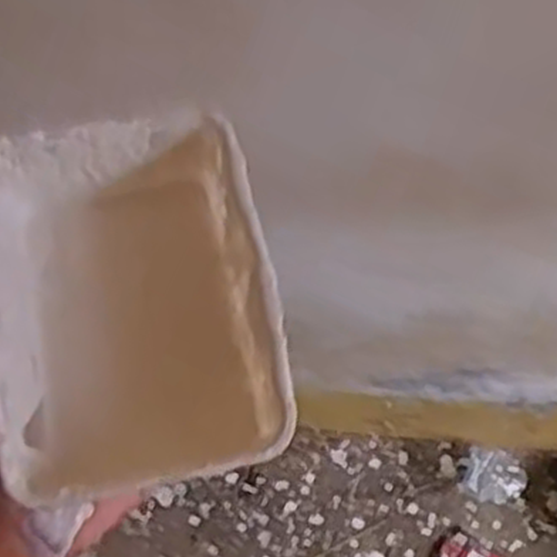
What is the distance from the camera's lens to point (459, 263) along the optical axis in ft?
2.519

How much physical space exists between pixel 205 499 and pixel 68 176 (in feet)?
3.228

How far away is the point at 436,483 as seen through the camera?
4.499 feet

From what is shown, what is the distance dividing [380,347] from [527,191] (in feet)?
1.380

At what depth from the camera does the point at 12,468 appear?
0.395m

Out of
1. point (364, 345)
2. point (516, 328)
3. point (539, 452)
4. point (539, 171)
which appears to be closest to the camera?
point (539, 171)

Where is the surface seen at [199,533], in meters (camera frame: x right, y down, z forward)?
(-0.112, 0.364, 1.364)

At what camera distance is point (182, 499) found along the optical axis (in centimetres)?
139.6

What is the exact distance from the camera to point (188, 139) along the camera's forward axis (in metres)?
0.472

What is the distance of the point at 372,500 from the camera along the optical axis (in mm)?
1376

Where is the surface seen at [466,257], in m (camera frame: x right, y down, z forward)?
(0.151, -0.017, 0.750)

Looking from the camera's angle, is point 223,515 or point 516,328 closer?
point 516,328

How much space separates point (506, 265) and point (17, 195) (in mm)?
426

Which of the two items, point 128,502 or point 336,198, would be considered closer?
point 128,502

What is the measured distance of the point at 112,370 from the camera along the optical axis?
19.26 inches

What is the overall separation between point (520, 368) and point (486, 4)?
0.623 meters

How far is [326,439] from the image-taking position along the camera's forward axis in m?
1.409

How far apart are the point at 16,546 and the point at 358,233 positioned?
0.358 m

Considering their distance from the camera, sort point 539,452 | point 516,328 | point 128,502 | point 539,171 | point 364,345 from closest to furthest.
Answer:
point 128,502 → point 539,171 → point 516,328 → point 364,345 → point 539,452

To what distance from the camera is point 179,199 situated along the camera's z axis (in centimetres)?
49.2

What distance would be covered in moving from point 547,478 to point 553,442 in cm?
7.5

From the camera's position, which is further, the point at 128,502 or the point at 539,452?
the point at 539,452

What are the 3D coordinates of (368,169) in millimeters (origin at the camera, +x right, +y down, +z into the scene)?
(57, -68, 592)
